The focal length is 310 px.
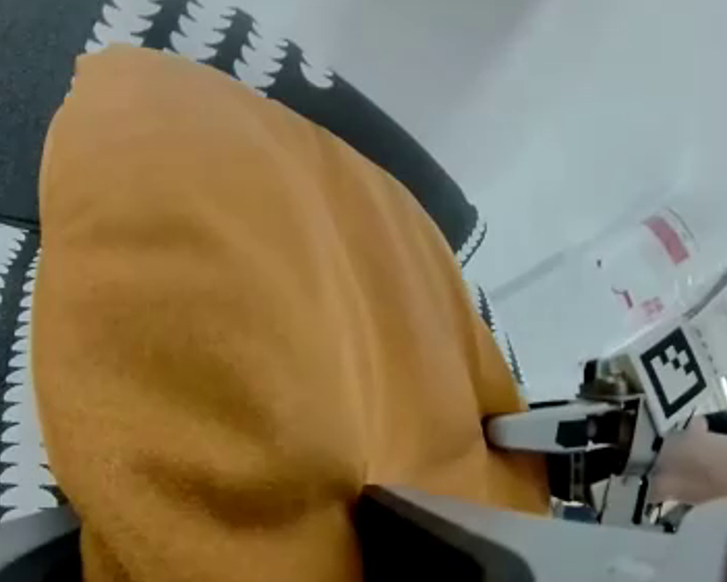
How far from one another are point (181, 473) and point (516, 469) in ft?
0.695

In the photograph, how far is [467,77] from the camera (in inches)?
17.95

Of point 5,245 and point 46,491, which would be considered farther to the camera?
point 5,245

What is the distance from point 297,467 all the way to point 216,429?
0.020 metres

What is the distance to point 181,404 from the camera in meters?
0.052

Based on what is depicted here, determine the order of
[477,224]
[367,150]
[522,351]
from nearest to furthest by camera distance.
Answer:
[367,150] < [477,224] < [522,351]

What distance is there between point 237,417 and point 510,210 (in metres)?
0.824

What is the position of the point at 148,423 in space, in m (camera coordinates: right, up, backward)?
(-0.040, -0.025, -0.046)

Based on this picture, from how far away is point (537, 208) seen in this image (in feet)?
2.587

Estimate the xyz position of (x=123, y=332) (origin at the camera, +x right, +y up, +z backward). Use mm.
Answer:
(-49, -7, -51)

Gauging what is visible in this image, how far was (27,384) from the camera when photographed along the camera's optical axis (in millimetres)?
157

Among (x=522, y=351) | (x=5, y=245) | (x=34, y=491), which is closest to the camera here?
(x=34, y=491)

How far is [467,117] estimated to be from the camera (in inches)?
20.20

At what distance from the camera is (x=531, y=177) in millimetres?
688

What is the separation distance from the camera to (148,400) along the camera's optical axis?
4.9cm

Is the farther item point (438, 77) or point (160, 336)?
point (438, 77)

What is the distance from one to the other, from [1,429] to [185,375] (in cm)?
26.1

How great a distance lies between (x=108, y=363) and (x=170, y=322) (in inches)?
0.64

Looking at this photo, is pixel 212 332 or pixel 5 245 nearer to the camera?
pixel 212 332

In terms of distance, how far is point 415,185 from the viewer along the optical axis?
52.2cm

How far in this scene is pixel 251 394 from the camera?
0.199 feet

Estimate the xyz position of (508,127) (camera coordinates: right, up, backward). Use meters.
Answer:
(0.271, 0.294, -0.558)

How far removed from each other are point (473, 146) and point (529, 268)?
23.93 inches
